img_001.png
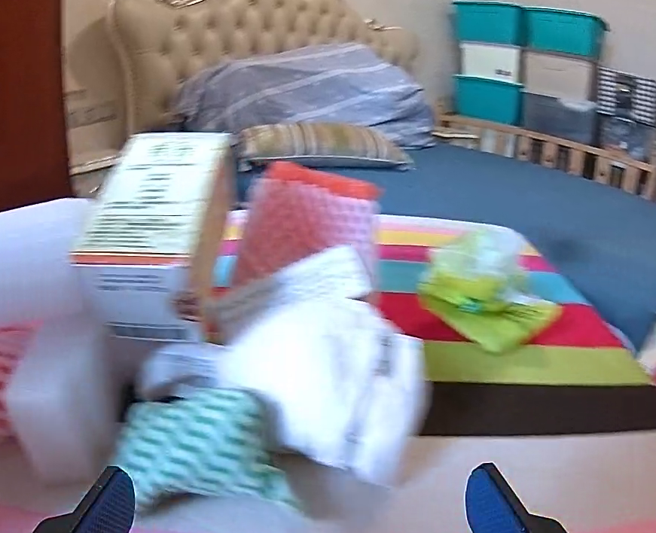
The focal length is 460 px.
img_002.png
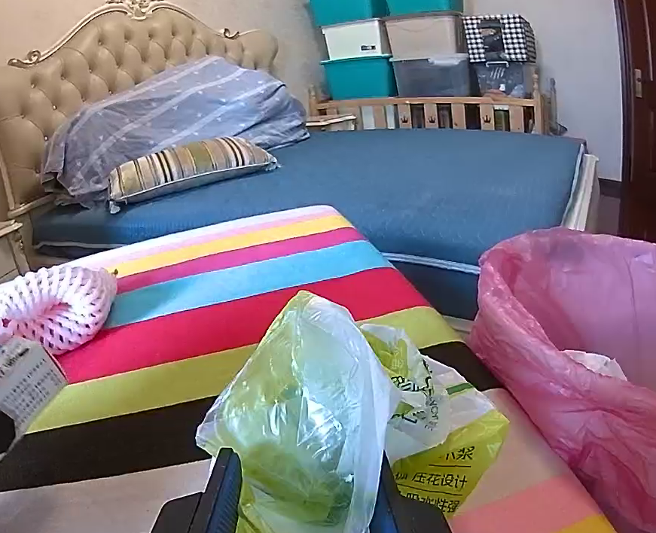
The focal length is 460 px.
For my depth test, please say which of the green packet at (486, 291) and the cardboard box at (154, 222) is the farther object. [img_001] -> the green packet
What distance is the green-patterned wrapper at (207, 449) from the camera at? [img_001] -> 15.0 cm
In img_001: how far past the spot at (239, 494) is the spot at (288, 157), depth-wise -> 127.9 cm
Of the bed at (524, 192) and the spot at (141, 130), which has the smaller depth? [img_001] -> the bed at (524, 192)
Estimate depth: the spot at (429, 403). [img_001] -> 22.9 cm
